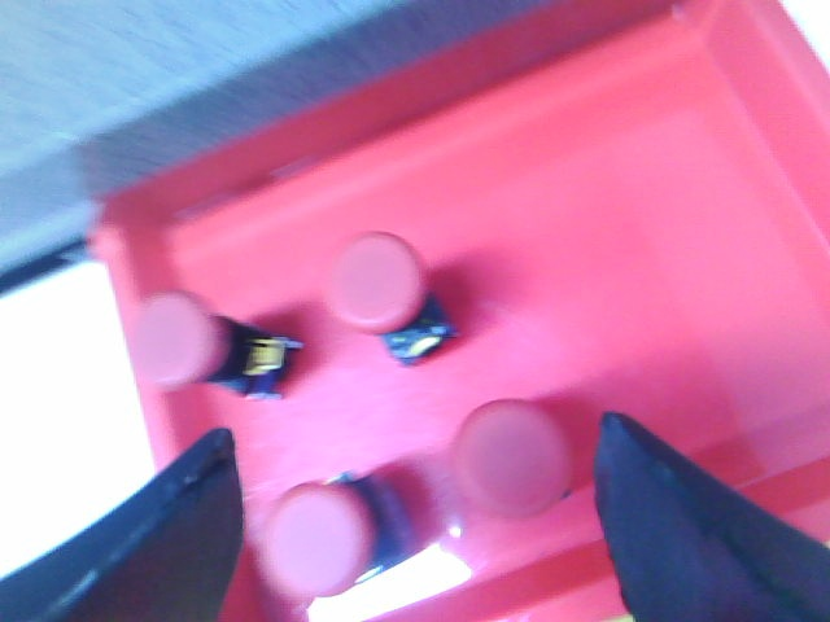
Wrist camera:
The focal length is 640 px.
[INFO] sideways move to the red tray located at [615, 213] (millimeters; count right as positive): 89
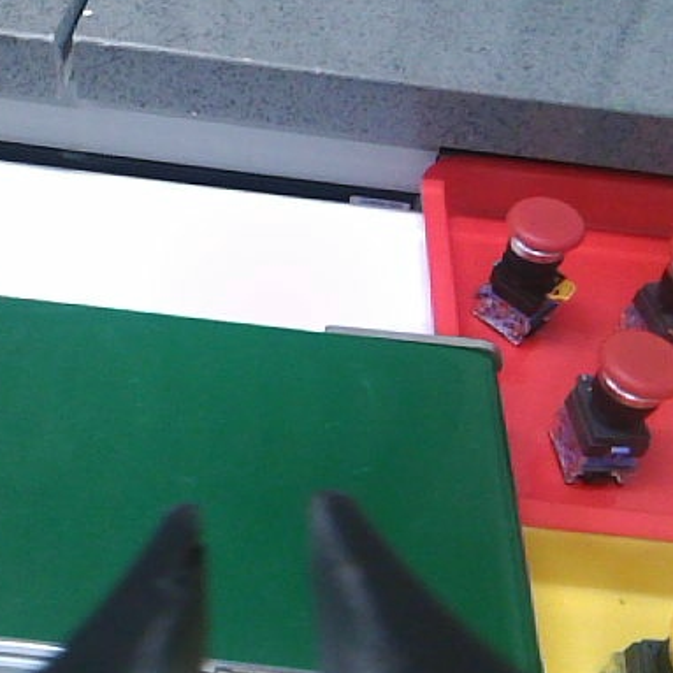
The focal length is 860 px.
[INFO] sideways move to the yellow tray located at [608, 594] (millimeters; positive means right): 153
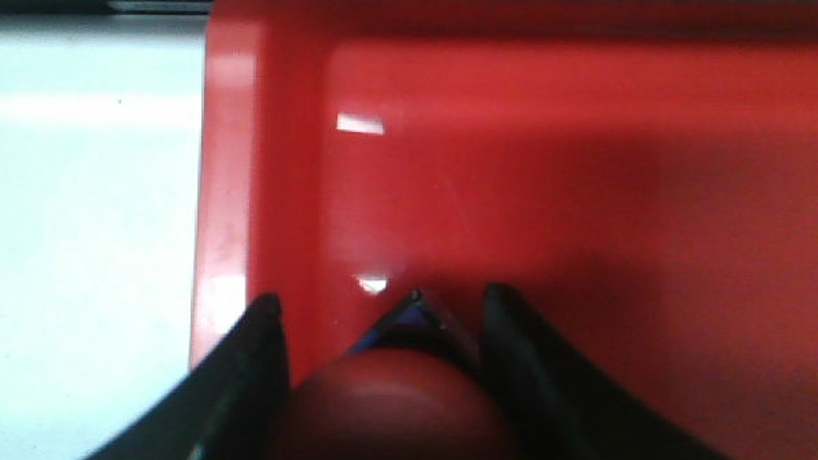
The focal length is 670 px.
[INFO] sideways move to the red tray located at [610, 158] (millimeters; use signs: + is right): 57
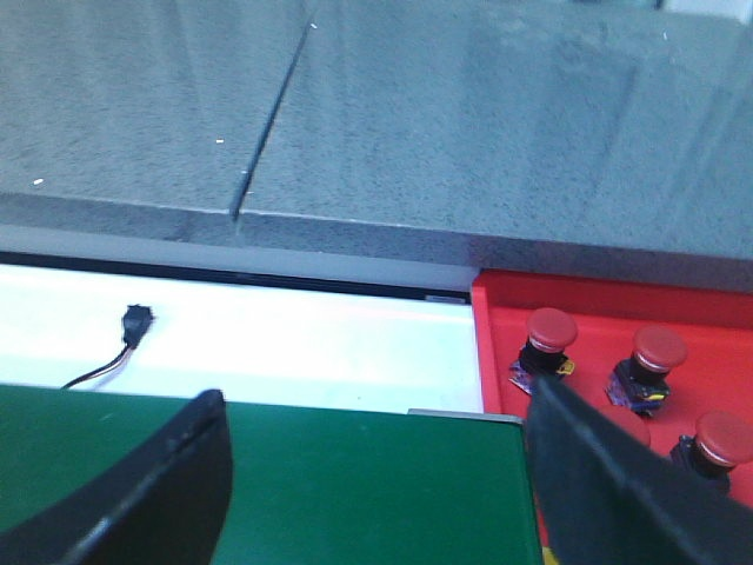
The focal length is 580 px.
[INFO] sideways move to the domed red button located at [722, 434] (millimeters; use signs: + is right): 222
